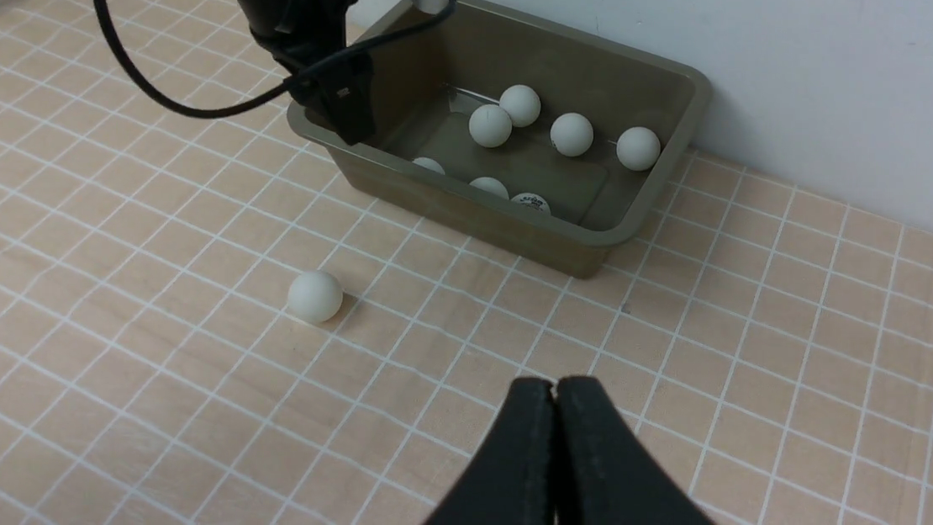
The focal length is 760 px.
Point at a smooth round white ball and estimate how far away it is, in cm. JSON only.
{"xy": [316, 294], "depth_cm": 58.0}
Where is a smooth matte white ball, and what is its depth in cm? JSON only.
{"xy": [637, 143], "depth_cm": 68.7}
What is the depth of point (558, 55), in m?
0.71
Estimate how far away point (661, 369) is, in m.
0.58
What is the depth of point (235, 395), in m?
0.56
